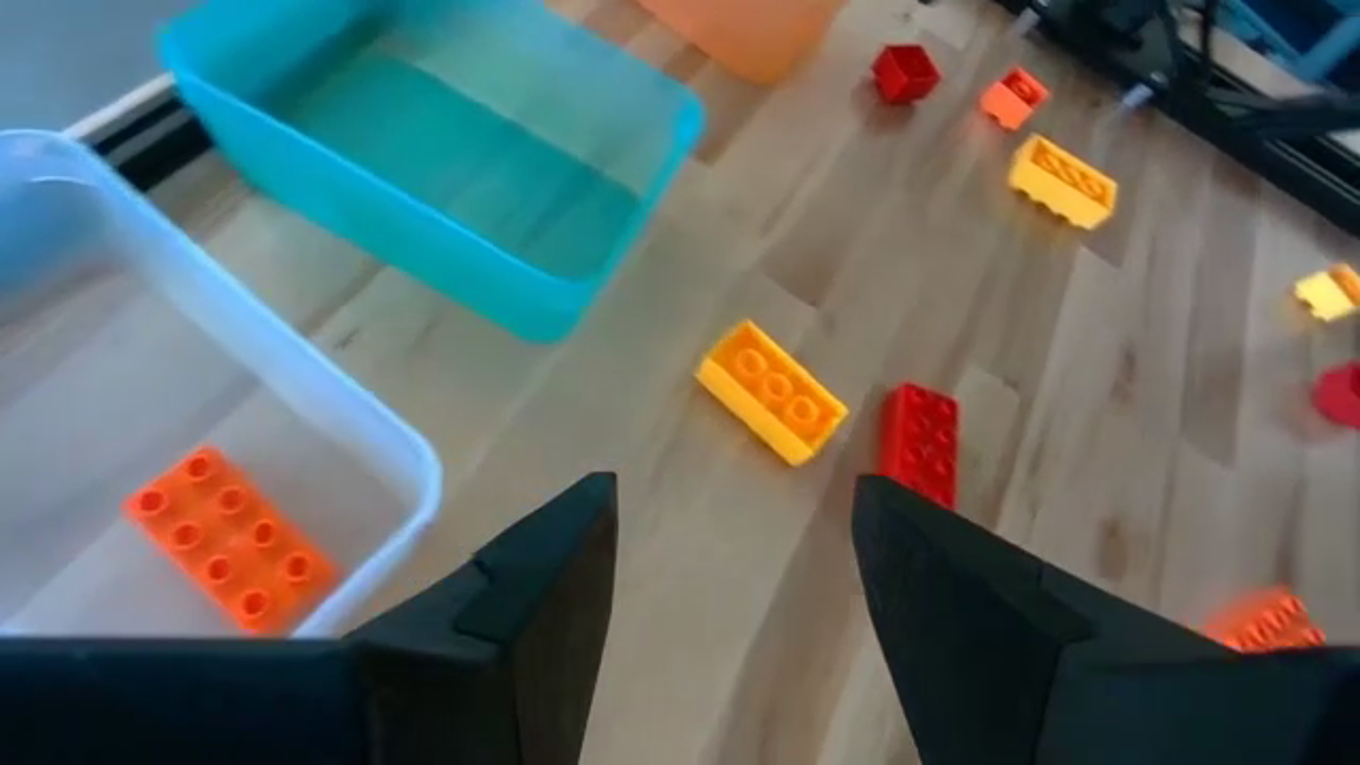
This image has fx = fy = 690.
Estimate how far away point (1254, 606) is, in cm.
34.3
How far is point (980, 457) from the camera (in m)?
0.358
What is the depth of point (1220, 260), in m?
0.493
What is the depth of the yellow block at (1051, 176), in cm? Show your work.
Actual span ~ 7.2 cm
Opposite edges: (1014, 155), (1112, 212)
Span in pixels = sqrt((1112 - 1014)**2 + (212 - 155)**2) = 113 px
Distance from the camera = focal length * actual span / span in pixels = 690 * 7.2 / 113 = 44.0 cm
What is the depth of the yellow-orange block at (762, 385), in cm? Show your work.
Actual span ~ 6.6 cm
Opposite edges: (716, 344), (824, 441)
Span in pixels = sqrt((824 - 716)**2 + (441 - 344)**2) = 145 px
Distance from the camera = focal length * actual span / span in pixels = 690 * 6.6 / 145 = 31.4 cm
